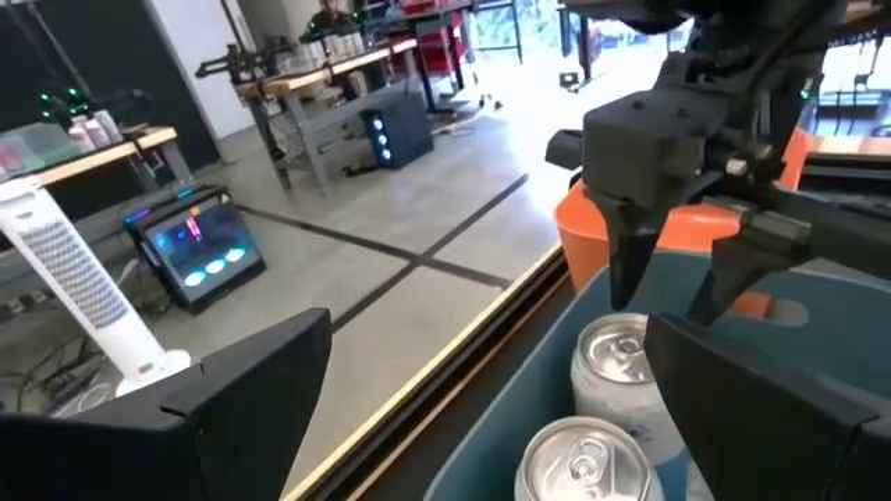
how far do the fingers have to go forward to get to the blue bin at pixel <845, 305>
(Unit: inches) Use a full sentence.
The axial distance from the jaws to the blue bin is 5.9 inches.
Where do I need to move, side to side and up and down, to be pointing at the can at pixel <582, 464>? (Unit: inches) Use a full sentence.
The horizontal and vertical correction to target the can at pixel <582, 464> is 1.9 inches to the right and 4.0 inches down.
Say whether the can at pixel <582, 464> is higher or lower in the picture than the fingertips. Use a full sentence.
In the picture, the can at pixel <582, 464> appears lower than the fingertips.
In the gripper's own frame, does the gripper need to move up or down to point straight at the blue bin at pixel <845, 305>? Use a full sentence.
To aim directly at the blue bin at pixel <845, 305>, the end effector must shift, in its own frame, down.
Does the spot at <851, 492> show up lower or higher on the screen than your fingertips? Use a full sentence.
The spot at <851, 492> is lower in the photo.
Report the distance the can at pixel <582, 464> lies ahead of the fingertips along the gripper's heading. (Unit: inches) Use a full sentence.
The can at pixel <582, 464> lies ahead of the gripper tips, along the gripper axis, by 2.4 inches.
